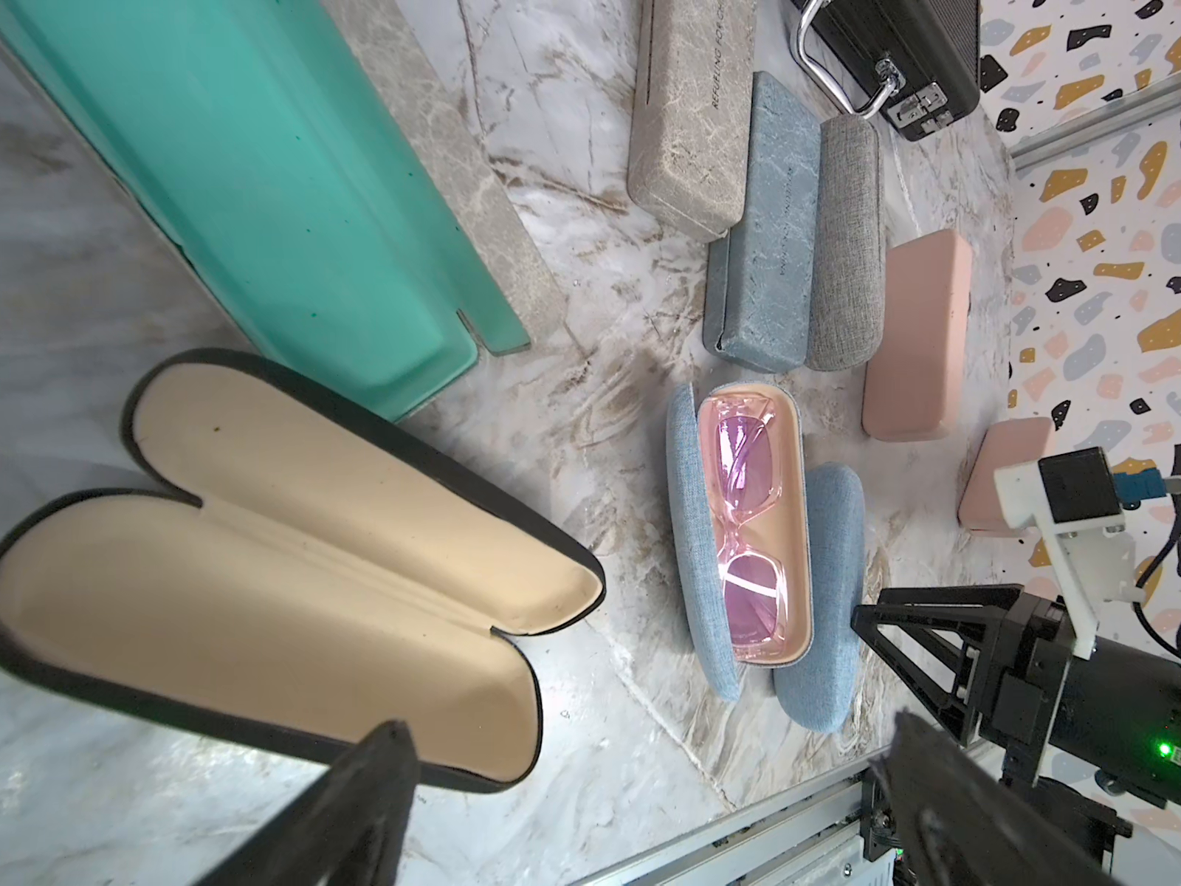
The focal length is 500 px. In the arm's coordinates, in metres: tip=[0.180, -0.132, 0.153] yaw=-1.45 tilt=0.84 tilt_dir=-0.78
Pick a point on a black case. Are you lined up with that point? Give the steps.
Black case: at (280, 568)
Where the gripper would land if lowered vertically: (424, 598)
Gap right in the image ~ -0.047 m
Gap up in the image ~ 0.017 m
Image right, in the arm's axes = (cos(yaw), sin(yaw)) = (cos(-1.45), sin(-1.45)) = (0.121, -0.993)
Image up, in the arm's axes = (-sin(yaw), cos(yaw)) = (0.993, 0.121)
Move = gap right * image right + gap up * image up = -0.047 * (0.121, -0.993) + 0.017 * (0.993, 0.121) = (0.011, 0.049) m
Target = tip + move = (0.180, -0.132) + (0.011, 0.049) = (0.191, -0.083) m
Distance to move = sqrt(0.011**2 + 0.049**2) = 0.050 m
Lined up (within 0.02 m)? 0.050 >= 0.02, so no
